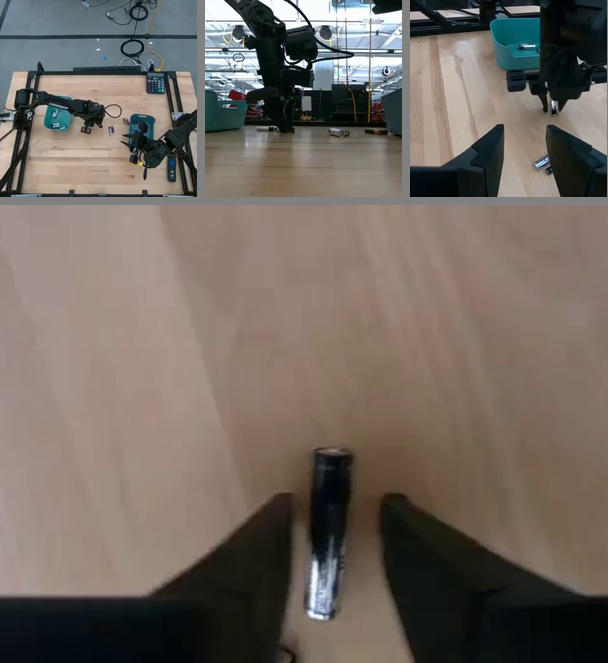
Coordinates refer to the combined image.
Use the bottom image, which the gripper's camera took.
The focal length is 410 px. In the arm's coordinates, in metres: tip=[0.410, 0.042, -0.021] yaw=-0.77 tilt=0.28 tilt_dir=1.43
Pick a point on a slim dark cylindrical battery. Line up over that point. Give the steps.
Slim dark cylindrical battery: pixel (327, 532)
Where the gripper would land: (345, 509)
Gap right in the picture ≈ -0.002 m
Gap up in the picture ≈ 0.001 m
Picture right, in the arm's axes = (cos(yaw), sin(yaw)) = (cos(-0.77), sin(-0.77)) = (0.718, -0.696)
Picture up, in the arm's axes = (-sin(yaw), cos(yaw)) = (0.696, 0.718)
Move = gap right * picture right + gap up * picture up = -0.002 * (0.718, -0.696) + 0.001 * (0.696, 0.718) = (-0.001, 0.002) m
New position = tip + move = (0.410, 0.042) + (-0.001, 0.002) = (0.409, 0.044) m
Length of the move = sqrt((-0.001)^2 + 0.002^2) = 0.002 m
Lined up to begin with (within 0.02 m)? 0.002 < 0.02, so yes
